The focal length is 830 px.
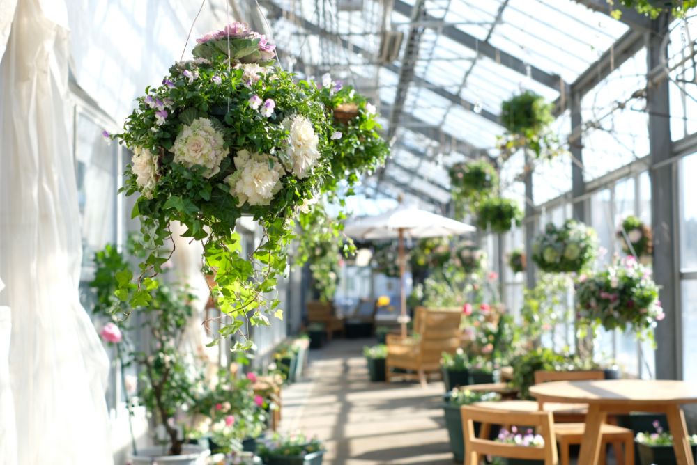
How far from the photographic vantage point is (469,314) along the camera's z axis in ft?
35.6

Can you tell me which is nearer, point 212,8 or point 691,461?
point 691,461

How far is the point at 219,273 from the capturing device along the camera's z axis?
83.0 inches

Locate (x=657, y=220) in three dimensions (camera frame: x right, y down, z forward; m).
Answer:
(2.39, -0.09, 6.41)

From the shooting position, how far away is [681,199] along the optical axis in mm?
6328

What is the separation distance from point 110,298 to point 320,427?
414cm

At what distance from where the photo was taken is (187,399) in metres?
4.49

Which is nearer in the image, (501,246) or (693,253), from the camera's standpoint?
(693,253)

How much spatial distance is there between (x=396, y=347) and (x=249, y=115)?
9561 millimetres

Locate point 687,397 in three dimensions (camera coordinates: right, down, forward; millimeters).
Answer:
(1563, 760, 3822)

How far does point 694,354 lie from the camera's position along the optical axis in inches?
240

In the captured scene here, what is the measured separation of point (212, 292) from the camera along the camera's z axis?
2.16 m

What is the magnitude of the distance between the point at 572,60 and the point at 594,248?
2.73 metres

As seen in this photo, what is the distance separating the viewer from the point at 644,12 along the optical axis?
396cm

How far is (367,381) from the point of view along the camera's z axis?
1167cm

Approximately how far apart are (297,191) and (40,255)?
0.87 meters

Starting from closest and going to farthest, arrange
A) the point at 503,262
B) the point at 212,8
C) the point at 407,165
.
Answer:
1. the point at 212,8
2. the point at 503,262
3. the point at 407,165

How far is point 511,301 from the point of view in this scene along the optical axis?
14.1 meters

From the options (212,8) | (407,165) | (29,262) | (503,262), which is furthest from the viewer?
(407,165)

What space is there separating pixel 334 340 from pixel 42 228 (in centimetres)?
1912

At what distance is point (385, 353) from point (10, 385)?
9814 mm

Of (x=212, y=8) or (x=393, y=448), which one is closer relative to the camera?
(x=212, y=8)

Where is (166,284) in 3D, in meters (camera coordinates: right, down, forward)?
(-1.02, 0.29, 4.66)
